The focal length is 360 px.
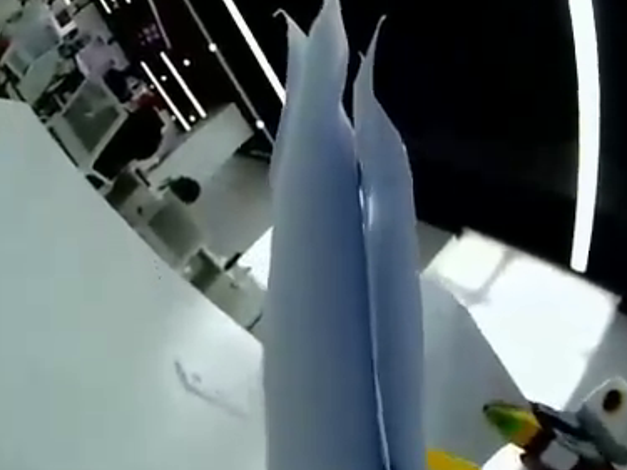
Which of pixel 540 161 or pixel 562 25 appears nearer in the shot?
pixel 562 25

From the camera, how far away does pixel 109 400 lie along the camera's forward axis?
0.658ft

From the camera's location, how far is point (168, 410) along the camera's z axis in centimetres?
26.4

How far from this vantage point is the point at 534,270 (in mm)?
2686

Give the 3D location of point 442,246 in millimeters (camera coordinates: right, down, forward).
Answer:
(1285, 104, 3374)

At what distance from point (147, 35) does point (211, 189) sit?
16.452ft

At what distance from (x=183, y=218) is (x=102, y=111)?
1010 millimetres

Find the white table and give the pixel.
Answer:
[14, 378]

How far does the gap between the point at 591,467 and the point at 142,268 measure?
73.6 cm

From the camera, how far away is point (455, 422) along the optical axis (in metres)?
0.238

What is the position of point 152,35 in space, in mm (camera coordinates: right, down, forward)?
(-1327, -1572, 2251)

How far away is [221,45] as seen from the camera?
459.3 centimetres

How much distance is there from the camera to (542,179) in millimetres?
2403

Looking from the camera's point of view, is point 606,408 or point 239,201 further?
point 239,201

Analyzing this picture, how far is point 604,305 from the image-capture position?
2.102 metres

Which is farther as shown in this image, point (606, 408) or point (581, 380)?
point (581, 380)

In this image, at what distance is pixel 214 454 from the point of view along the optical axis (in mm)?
256

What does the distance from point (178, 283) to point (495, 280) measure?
2.808m
